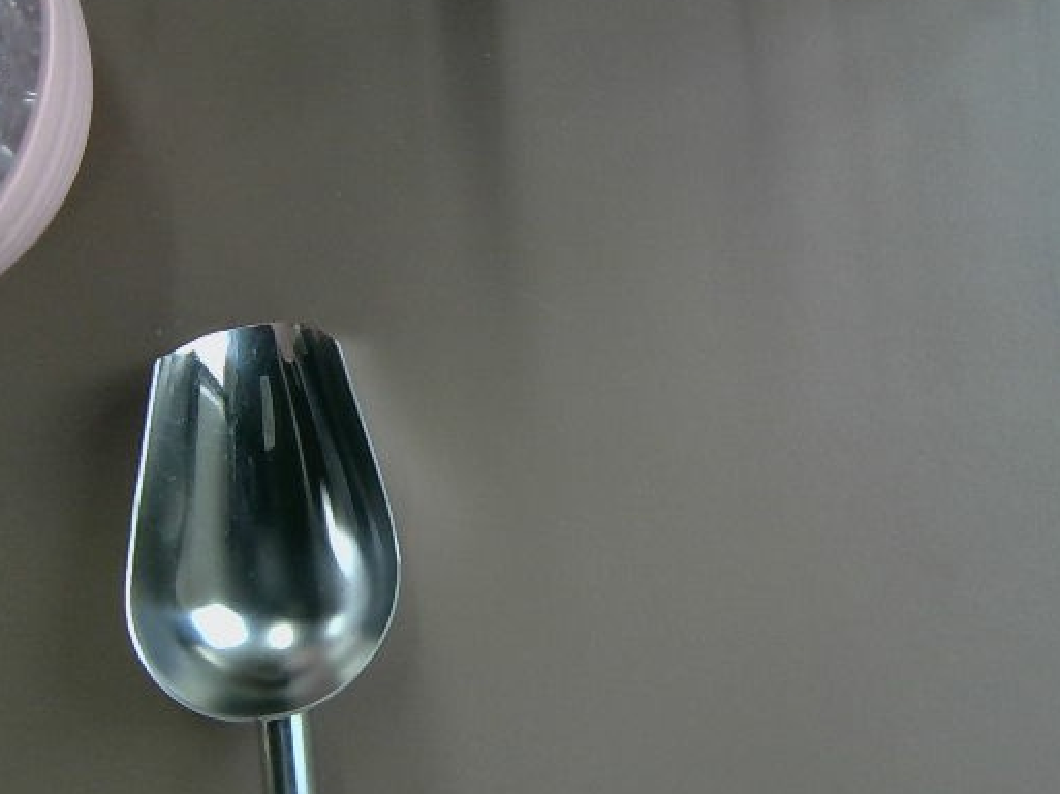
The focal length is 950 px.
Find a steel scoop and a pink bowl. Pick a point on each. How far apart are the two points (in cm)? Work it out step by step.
Steel scoop: pixel (265, 563), depth ≈ 35.4 cm
Pink bowl: pixel (27, 201), depth ≈ 29.7 cm
Gap across the image ≈ 13.4 cm
Depth gap = 35.4 - 29.7 = 5.7 cm
Total distance = √(gap across the image² + depth gap²) = √(13.4² + 5.7²) = 14.6 cm
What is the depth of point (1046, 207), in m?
0.402
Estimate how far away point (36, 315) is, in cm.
37.4
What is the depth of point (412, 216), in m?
0.385
